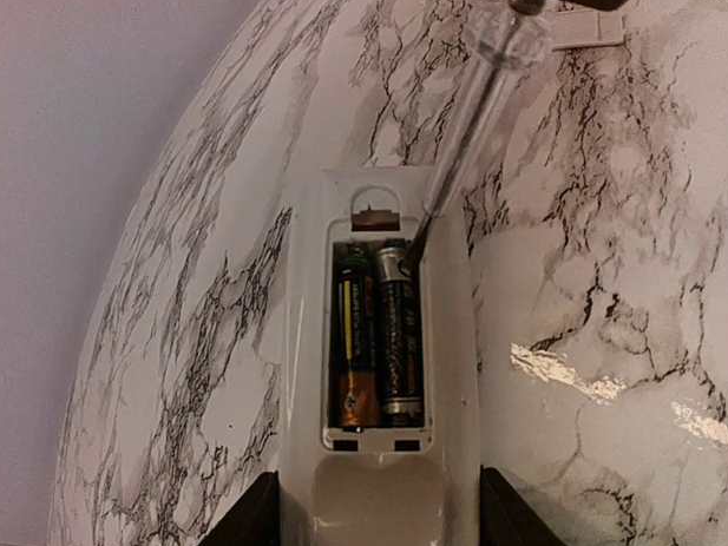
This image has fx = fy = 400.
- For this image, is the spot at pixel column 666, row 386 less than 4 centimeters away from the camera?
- No
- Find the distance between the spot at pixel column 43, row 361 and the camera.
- 38.3 centimeters
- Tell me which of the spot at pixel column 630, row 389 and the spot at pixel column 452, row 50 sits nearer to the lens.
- The spot at pixel column 630, row 389
